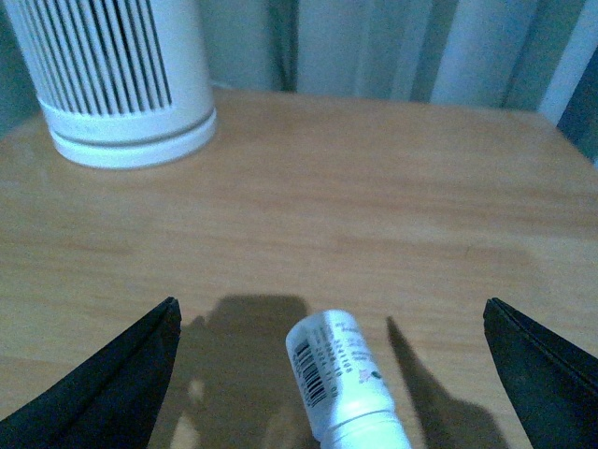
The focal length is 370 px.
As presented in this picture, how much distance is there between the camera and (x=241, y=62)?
0.430m

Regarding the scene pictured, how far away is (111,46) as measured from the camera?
0.705 ft

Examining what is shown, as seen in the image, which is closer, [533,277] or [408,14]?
[533,277]

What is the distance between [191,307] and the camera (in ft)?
0.555

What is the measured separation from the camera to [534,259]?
0.203 m

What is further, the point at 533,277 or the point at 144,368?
the point at 533,277

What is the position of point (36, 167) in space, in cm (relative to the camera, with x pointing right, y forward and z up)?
(-18.0, 25.2, 4.2)

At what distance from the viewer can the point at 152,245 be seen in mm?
199

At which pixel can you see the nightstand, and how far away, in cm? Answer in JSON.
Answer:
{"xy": [392, 187], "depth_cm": 25.2}

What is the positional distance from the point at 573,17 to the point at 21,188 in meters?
0.491

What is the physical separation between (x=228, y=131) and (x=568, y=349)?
10.72 inches

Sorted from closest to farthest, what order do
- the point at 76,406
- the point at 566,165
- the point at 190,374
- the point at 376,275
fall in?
the point at 76,406
the point at 190,374
the point at 376,275
the point at 566,165

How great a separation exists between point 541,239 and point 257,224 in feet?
0.544

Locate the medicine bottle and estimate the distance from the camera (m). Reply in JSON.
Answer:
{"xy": [337, 381], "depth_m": 0.117}

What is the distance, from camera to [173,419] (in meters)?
0.131

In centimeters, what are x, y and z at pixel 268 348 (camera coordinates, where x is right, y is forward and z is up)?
(-1.3, 15.5, -5.0)

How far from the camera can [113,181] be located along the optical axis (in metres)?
0.243

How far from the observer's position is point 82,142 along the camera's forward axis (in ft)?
0.813

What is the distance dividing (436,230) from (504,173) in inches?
3.81

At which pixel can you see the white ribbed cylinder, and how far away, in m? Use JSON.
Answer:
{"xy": [116, 75], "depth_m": 0.224}
